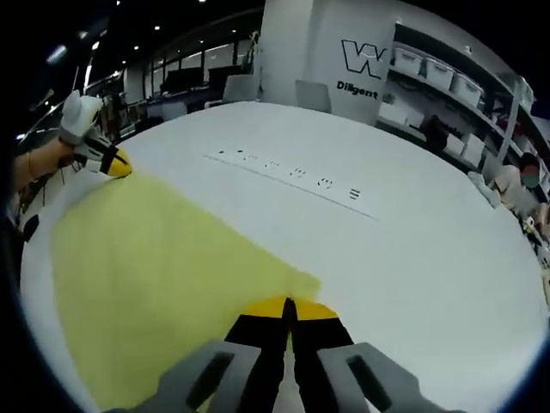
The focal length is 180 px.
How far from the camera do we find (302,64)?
1.582 m

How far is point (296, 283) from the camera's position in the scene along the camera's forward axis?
0.420 feet

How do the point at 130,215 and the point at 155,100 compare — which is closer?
the point at 130,215

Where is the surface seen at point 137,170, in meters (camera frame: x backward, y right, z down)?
(-0.244, -0.271, -0.083)

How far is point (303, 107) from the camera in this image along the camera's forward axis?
1484 millimetres

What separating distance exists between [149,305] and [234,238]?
0.315 feet

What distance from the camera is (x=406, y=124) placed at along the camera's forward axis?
53.91 inches

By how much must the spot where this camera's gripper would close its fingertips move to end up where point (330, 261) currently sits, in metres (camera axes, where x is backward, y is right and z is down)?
(-0.023, 0.028, -0.016)

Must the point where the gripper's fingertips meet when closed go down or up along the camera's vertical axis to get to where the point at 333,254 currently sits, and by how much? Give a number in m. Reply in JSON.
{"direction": "up", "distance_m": 0.021}

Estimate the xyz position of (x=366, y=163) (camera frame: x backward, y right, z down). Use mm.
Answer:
(-317, 157, -102)

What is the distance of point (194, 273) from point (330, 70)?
8.236 ft

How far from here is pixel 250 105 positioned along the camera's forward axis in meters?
0.724

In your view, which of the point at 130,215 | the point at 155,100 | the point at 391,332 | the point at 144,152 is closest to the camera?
the point at 391,332

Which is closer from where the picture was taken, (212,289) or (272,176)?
(212,289)

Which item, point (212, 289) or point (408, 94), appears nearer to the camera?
point (212, 289)

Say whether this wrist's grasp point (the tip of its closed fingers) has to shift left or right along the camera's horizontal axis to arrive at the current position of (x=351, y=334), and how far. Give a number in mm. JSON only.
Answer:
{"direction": "right", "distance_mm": 36}

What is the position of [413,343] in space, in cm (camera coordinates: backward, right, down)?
(-9.0, 10.3, 10.2)

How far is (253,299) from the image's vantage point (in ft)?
0.381

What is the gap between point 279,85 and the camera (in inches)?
71.83

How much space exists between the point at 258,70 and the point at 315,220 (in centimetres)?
240.4

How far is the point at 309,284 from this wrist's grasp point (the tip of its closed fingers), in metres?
0.008

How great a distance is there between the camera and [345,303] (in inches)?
4.79

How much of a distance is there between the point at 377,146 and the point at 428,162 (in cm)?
21.1

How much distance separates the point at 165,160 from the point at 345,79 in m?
2.346

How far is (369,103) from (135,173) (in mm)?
2400

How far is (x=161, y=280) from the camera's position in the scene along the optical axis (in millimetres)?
115

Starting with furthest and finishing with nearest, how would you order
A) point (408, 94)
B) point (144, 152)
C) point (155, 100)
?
point (155, 100), point (408, 94), point (144, 152)
